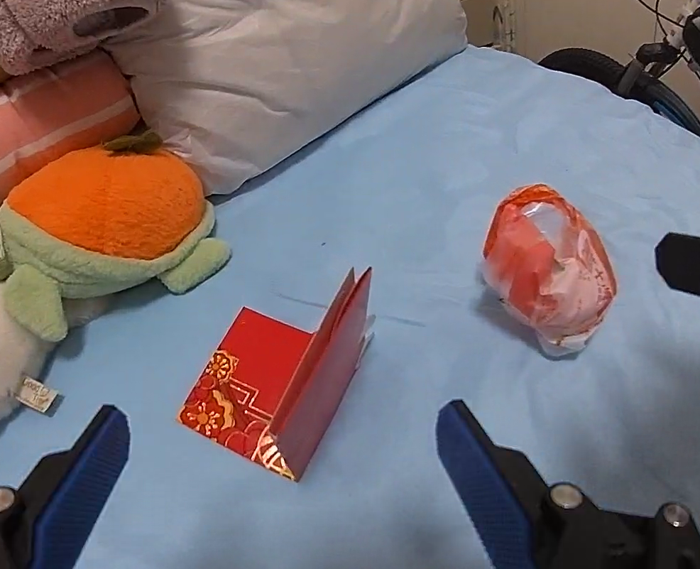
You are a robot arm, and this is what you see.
Could you check which is nearer to the camera, the surface at (554, 219) or the surface at (106, 52)? -> The surface at (554, 219).
I want to know how far the surface at (434, 94) is from the camera. (in meters) -> Estimated at 0.478 m.
Please verify whether the lens is less than 0.6 m from the surface at (125, 275). -> Yes
Looking at this photo, what's the depth of the surface at (324, 412)? (in meters) -> The camera is 0.215 m from the surface at (324, 412).
From this vantage point, how far off is the surface at (426, 137)? (in meters) -> That's 0.416 m.
